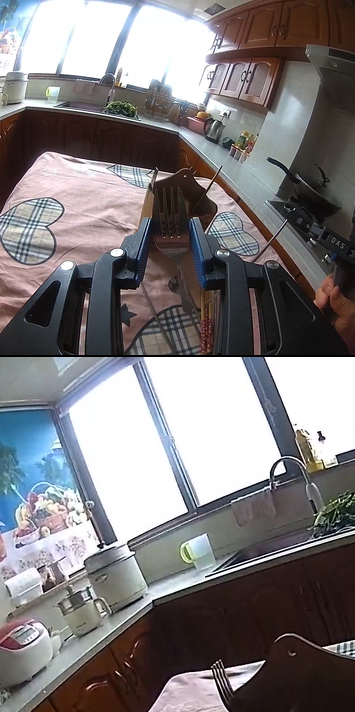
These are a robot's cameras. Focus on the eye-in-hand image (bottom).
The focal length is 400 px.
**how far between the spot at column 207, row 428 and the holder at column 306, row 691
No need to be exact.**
214 cm

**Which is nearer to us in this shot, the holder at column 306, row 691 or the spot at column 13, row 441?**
The holder at column 306, row 691

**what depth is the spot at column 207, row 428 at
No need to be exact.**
231 cm

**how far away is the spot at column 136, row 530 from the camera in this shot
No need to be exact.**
267 cm

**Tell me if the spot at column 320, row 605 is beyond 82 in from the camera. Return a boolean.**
False

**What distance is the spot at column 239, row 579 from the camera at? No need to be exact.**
154 cm

